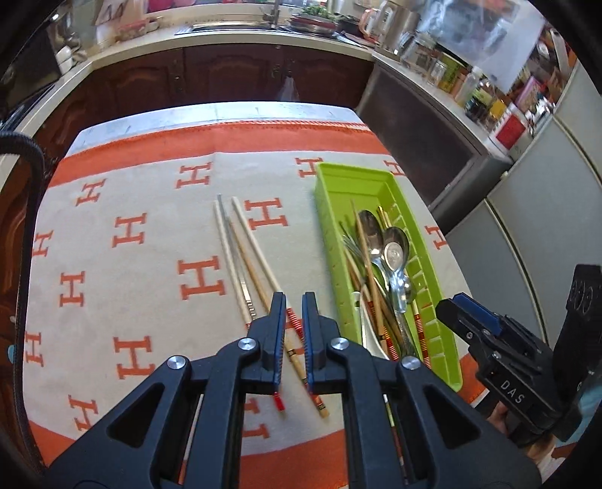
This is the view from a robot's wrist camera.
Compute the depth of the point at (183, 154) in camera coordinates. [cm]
31.0 cm
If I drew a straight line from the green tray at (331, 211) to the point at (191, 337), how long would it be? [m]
0.191 m
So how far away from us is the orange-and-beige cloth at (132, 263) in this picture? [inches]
8.3 in
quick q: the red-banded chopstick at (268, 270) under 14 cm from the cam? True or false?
false
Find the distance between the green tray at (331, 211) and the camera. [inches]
9.5 in
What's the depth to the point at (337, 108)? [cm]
50.0 cm
